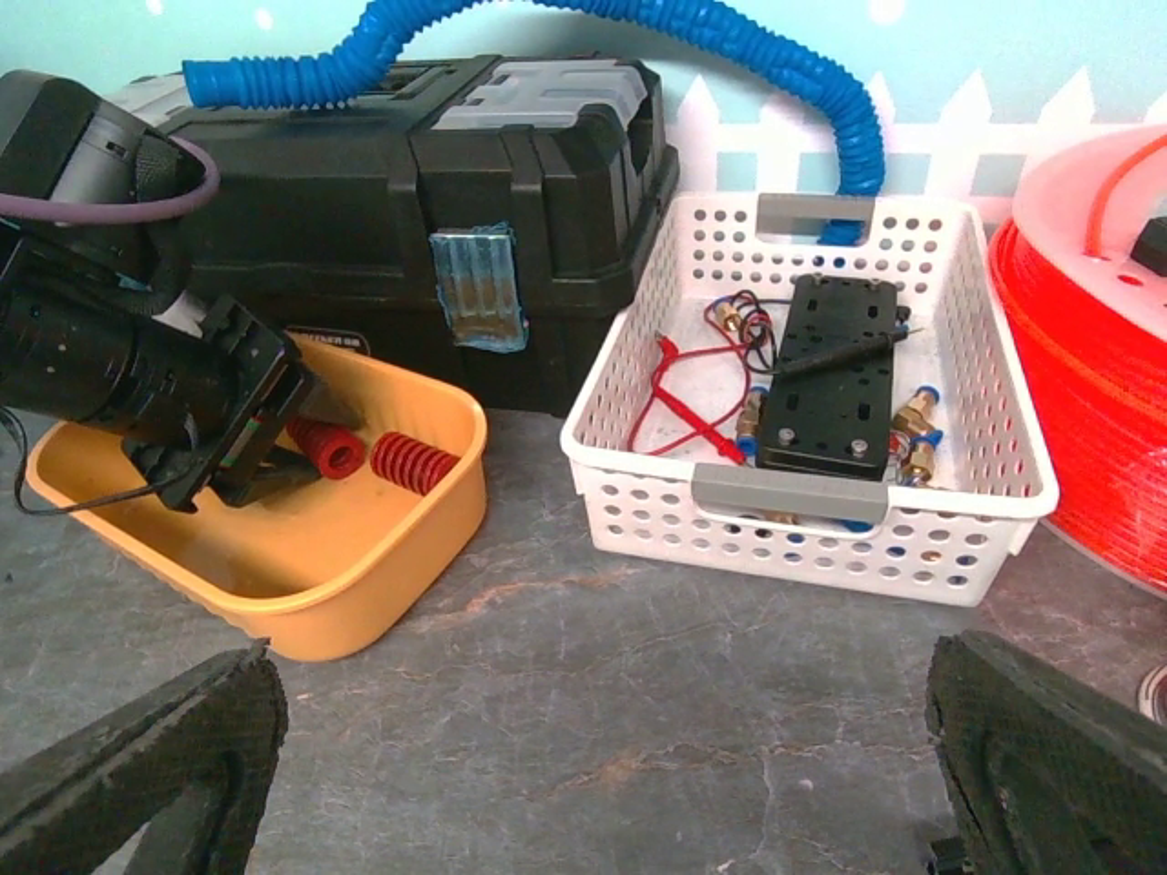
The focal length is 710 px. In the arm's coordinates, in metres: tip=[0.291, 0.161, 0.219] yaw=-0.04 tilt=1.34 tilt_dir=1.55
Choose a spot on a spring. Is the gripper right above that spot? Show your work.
Spring: pixel (407, 463)
Spot straight below the gripper: below the image
Offset right in the image ~ -0.121 m
Offset up in the image ~ 0.254 m
Image right, in the arm's axes = (cos(yaw), sin(yaw)) = (cos(-0.04), sin(-0.04)) = (0.999, -0.040)
Image up, in the arm's axes = (-sin(yaw), cos(yaw)) = (0.040, 0.999)
Move = offset right * image right + offset up * image up = -0.121 * (0.999, -0.040) + 0.254 * (0.040, 0.999) = (-0.111, 0.259) m
New position = tip + move = (0.291, 0.161) + (-0.111, 0.259) = (0.180, 0.420) m
Length of the move = sqrt((-0.111)**2 + 0.259**2) = 0.282 m
Lined up (within 0.02 m)? 0.282 >= 0.02, so no
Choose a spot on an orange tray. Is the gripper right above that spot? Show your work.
Orange tray: pixel (314, 569)
Spot straight below the gripper: below the image
Offset right in the image ~ -0.167 m
Offset up in the image ~ 0.196 m
Image right, in the arm's axes = (cos(yaw), sin(yaw)) = (cos(-0.04), sin(-0.04)) = (0.999, -0.040)
Image up, in the arm's axes = (-sin(yaw), cos(yaw)) = (0.040, 0.999)
Move = offset right * image right + offset up * image up = -0.167 * (0.999, -0.040) + 0.196 * (0.040, 0.999) = (-0.159, 0.202) m
New position = tip + move = (0.291, 0.161) + (-0.159, 0.202) = (0.132, 0.363) m
Length of the move = sqrt((-0.159)**2 + 0.202**2) = 0.257 m
Lined up (within 0.02 m)? 0.257 >= 0.02, so no
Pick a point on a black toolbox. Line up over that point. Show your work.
Black toolbox: pixel (456, 226)
Spot straight below the gripper: below the image
Offset right in the image ~ -0.076 m
Offset up in the image ~ 0.306 m
Image right, in the arm's axes = (cos(yaw), sin(yaw)) = (cos(-0.04), sin(-0.04)) = (0.999, -0.040)
Image up, in the arm's axes = (-sin(yaw), cos(yaw)) = (0.040, 0.999)
Move = offset right * image right + offset up * image up = -0.076 * (0.999, -0.040) + 0.306 * (0.040, 0.999) = (-0.064, 0.309) m
New position = tip + move = (0.291, 0.161) + (-0.064, 0.309) = (0.227, 0.470) m
Length of the move = sqrt((-0.064)**2 + 0.309**2) = 0.316 m
Lined up to begin with (within 0.02 m)? 0.316 >= 0.02, so no
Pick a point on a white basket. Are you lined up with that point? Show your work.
White basket: pixel (941, 542)
Spot straight below the gripper: below the image
Offset right in the image ~ 0.140 m
Offset up in the image ~ 0.152 m
Image right, in the arm's axes = (cos(yaw), sin(yaw)) = (cos(-0.04), sin(-0.04)) = (0.999, -0.040)
Image up, in the arm's axes = (-sin(yaw), cos(yaw)) = (0.040, 0.999)
Move = offset right * image right + offset up * image up = 0.140 * (0.999, -0.040) + 0.152 * (0.040, 0.999) = (0.146, 0.146) m
New position = tip + move = (0.291, 0.161) + (0.146, 0.146) = (0.437, 0.307) m
Length of the move = sqrt(0.146**2 + 0.146**2) = 0.206 m
Lined up (within 0.02 m)? 0.206 >= 0.02, so no
